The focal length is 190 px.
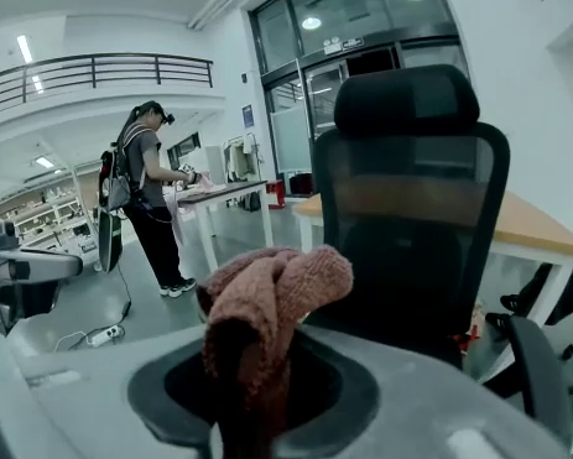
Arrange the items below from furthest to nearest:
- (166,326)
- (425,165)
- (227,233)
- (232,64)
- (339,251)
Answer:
1. (232,64)
2. (227,233)
3. (166,326)
4. (339,251)
5. (425,165)

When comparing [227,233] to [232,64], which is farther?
[232,64]

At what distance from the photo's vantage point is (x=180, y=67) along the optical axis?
2666mm

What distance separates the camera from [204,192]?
132.2 cm

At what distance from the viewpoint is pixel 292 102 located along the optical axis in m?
3.007

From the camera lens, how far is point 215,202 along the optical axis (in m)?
1.238

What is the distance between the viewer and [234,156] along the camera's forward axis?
3283mm

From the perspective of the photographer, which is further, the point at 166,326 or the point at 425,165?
the point at 166,326

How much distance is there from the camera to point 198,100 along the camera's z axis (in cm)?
299.1

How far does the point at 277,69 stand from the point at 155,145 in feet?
9.948

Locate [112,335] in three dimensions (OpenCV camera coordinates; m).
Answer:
(-1.171, 0.747, 0.849)

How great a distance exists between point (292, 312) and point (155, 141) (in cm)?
135.1

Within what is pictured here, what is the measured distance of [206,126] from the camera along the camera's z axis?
3.982 meters

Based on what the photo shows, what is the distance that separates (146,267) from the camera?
5.831 feet

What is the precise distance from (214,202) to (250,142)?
2482 millimetres

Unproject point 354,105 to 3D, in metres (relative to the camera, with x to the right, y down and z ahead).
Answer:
(0.175, -0.303, 0.409)

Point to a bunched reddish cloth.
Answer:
[266,296]

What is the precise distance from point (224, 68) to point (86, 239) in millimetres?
4222
